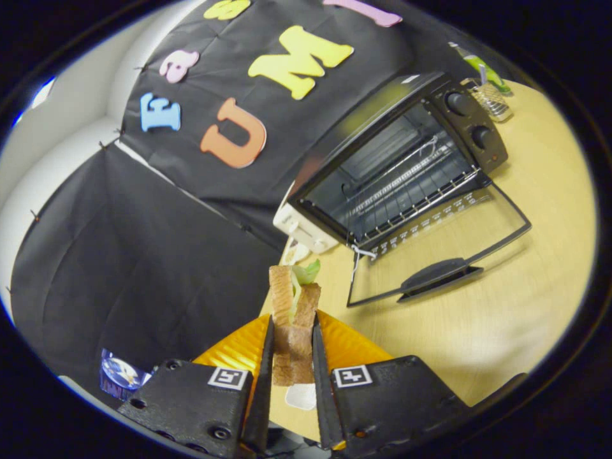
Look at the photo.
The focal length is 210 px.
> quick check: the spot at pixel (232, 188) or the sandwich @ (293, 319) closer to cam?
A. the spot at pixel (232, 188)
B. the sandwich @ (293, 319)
B
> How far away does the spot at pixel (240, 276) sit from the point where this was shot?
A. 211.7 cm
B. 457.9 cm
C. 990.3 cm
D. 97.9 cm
D
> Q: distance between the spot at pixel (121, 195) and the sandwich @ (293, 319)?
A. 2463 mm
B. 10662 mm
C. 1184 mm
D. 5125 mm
C
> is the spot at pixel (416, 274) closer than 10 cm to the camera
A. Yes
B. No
B
